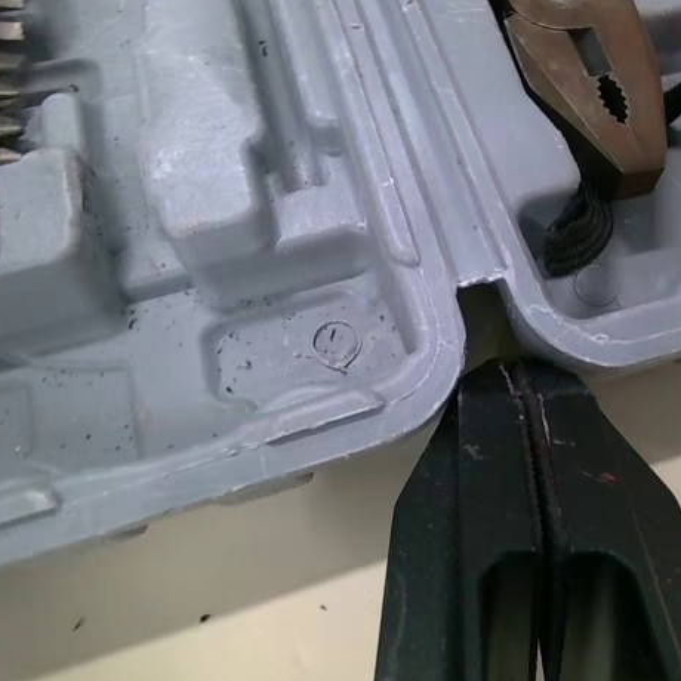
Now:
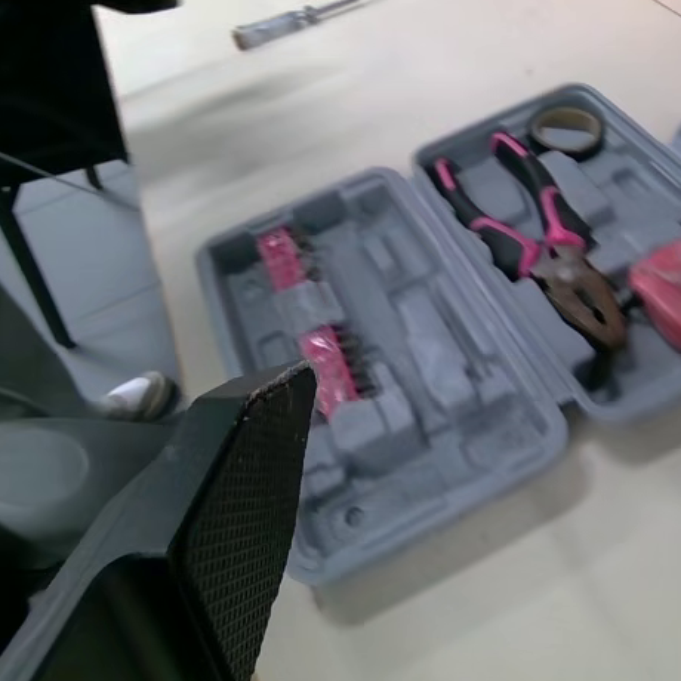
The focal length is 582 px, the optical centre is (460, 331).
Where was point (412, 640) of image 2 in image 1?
out of view
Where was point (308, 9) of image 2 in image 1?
out of view
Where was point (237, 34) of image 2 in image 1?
out of view
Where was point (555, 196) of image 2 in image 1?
out of view
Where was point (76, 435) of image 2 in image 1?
out of view
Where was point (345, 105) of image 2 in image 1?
out of view
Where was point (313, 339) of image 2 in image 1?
out of view
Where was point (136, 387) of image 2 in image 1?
out of view
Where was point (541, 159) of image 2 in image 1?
out of view
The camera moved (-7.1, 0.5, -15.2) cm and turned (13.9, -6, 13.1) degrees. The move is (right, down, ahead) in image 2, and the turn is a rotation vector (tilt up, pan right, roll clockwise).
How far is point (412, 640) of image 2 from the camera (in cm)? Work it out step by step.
In image 1: out of view, so can't triangulate
Estimated depth ≈ 20.6 cm
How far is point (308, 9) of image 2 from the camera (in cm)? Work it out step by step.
In image 1: out of view, so can't triangulate
Estimated depth ≈ 49.6 cm
